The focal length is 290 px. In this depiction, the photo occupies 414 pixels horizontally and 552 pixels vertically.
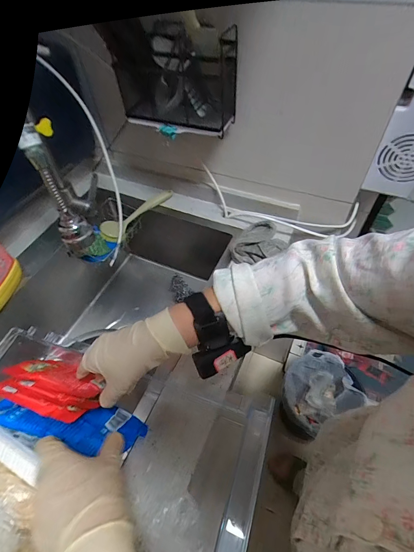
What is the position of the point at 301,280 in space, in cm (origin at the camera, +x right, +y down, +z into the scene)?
(10.0, 0.5, 31.2)

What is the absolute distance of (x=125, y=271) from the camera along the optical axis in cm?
97.6

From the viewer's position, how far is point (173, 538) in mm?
347

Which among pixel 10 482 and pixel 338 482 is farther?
pixel 10 482

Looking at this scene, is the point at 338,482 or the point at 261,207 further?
the point at 261,207

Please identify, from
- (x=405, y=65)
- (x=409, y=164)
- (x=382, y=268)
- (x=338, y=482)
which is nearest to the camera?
(x=382, y=268)

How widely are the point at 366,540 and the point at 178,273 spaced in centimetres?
73.2

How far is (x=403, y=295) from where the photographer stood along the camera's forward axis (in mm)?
234

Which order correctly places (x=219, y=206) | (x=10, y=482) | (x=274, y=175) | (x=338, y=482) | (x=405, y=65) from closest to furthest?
(x=338, y=482)
(x=10, y=482)
(x=405, y=65)
(x=274, y=175)
(x=219, y=206)

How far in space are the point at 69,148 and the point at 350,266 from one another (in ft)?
2.605

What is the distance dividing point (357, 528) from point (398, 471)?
2.30 inches

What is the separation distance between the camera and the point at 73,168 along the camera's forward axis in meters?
0.816

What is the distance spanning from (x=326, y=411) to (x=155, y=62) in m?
1.188

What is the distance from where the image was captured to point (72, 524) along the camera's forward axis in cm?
23.3

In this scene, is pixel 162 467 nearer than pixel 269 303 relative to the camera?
No

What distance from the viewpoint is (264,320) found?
32.0cm

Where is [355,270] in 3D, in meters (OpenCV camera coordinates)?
(0.136, -0.005, 0.268)

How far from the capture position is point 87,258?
2.291 ft

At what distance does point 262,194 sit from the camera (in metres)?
0.686

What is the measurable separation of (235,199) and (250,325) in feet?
1.556

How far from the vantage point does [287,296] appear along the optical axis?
31.1 cm

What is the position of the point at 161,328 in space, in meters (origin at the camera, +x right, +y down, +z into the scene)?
(-0.049, 0.057, 0.315)

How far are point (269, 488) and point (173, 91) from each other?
1297 millimetres
